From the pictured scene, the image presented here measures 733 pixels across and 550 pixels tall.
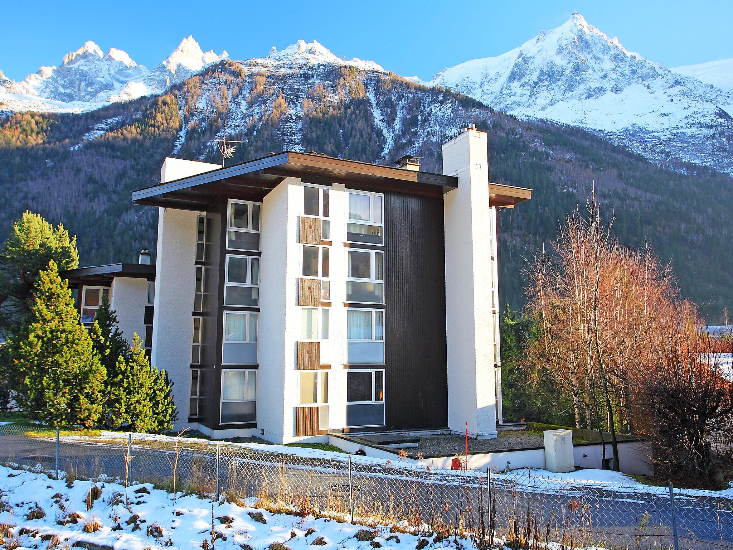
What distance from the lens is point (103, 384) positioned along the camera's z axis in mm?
17391

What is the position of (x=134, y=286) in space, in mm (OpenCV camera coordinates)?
(-10062, 519, 23812)

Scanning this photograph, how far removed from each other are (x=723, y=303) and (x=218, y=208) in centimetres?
7349

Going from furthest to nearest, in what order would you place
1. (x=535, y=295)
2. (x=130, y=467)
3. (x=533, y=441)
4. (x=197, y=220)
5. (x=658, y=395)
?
(x=535, y=295)
(x=197, y=220)
(x=533, y=441)
(x=658, y=395)
(x=130, y=467)

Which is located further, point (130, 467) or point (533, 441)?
point (533, 441)

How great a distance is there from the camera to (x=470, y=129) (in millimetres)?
18922

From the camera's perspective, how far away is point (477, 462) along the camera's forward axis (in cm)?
1434

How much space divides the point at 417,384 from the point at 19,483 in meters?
11.8

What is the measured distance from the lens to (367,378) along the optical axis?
59.0 feet

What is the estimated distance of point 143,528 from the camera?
25.4ft

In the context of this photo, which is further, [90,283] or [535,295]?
[535,295]

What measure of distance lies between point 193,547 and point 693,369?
1178 cm

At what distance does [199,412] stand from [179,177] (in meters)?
9.18

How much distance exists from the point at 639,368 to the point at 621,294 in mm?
12926

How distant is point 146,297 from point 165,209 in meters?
4.90

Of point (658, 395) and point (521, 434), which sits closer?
point (658, 395)

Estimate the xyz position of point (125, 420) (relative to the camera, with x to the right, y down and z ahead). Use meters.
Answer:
(-7.41, 4.48, 16.94)

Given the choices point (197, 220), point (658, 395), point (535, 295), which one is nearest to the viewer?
point (658, 395)

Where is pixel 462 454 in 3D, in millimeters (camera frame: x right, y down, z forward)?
(2477, 4599, 14125)

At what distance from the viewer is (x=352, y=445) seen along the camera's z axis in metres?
15.6

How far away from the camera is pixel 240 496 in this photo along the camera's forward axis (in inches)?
351

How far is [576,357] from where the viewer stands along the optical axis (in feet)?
80.1

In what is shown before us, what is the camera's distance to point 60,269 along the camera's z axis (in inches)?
1027
